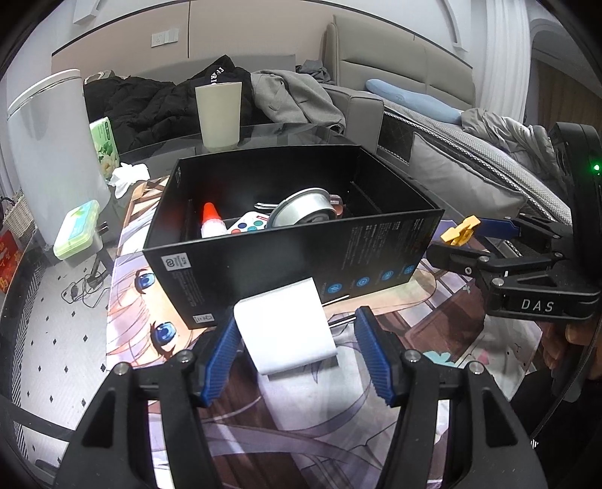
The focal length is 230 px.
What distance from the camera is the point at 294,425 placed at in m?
0.099

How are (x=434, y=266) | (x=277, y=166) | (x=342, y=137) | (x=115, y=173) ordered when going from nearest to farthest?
(x=434, y=266)
(x=277, y=166)
(x=115, y=173)
(x=342, y=137)

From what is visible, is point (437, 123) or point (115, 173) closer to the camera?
point (115, 173)

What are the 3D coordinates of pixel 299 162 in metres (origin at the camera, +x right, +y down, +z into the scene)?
(-0.001, -0.080, 0.201)

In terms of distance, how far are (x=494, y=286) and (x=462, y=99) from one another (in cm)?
259.5

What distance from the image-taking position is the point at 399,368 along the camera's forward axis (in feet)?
0.229

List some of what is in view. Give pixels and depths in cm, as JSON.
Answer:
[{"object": "pale cup", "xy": [218, 113], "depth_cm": 32.6}, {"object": "black box", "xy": [294, 256], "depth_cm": 11.5}, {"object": "glue bottle", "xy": [210, 222], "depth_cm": 17.4}, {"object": "metal bowl", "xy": [303, 212], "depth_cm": 15.7}, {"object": "white charger", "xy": [288, 325], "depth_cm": 10.0}]

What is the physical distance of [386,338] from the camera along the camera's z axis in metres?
0.087

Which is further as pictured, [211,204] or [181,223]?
[211,204]

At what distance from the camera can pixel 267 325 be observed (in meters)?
0.101

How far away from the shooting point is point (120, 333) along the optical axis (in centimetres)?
12.4

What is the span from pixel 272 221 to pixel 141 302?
0.399 feet

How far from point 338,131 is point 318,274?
866 mm

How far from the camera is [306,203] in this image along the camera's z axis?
0.523ft

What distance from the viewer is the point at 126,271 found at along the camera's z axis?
16.5 centimetres

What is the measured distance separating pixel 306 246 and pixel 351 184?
142 millimetres

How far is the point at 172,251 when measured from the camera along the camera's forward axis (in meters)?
0.091

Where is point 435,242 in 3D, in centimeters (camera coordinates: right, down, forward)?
(9.7, -0.5, 14.5)
